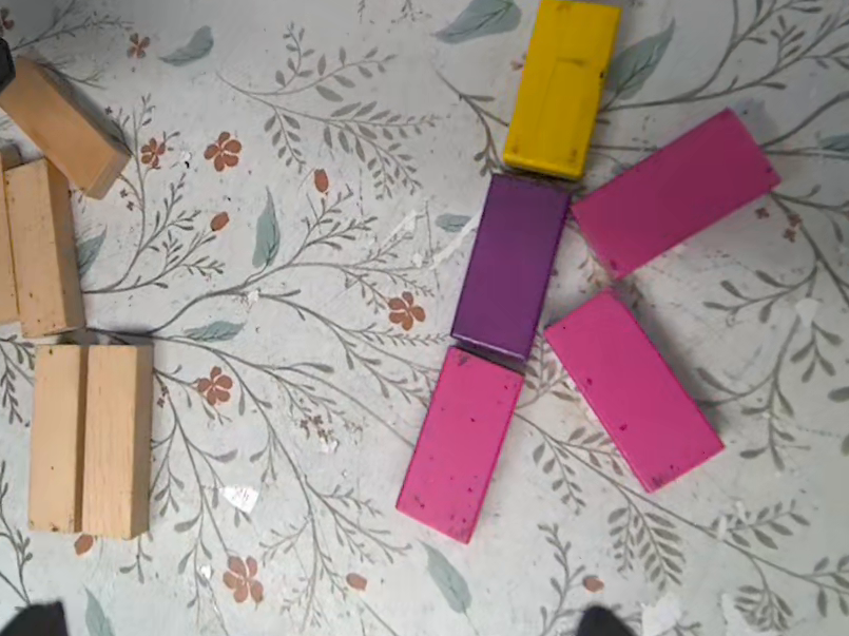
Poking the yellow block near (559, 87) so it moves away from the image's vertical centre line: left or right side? left
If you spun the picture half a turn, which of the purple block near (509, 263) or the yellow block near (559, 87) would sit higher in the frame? the purple block
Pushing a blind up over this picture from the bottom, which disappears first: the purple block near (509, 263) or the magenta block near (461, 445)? the magenta block
